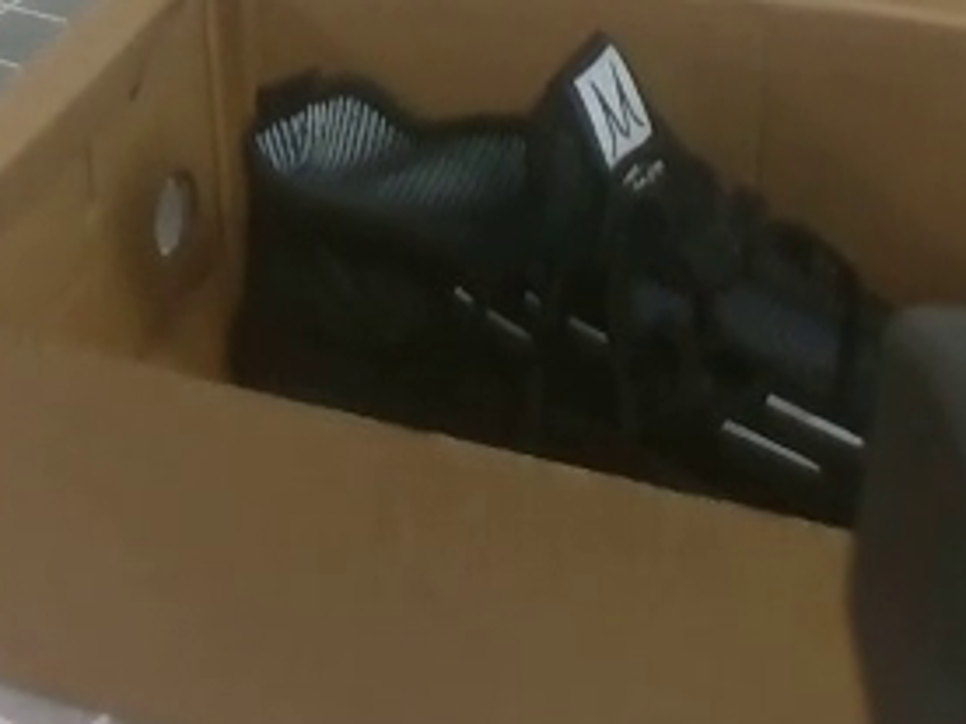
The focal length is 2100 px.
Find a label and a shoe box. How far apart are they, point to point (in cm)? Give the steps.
Label: at (610, 103), depth ≈ 57.2 cm
Shoe box: at (589, 669), depth ≈ 46.8 cm
Difference in the image plane ≈ 12.6 cm
Depth difference = 57.2 − 46.8 = 10.4 cm
Distance = √(difference in the image plane² + depth difference²) = √(12.6² + 10.4²) = 16.3 cm
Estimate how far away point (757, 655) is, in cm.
44.7
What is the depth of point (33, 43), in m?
0.875
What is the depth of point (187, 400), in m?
0.477
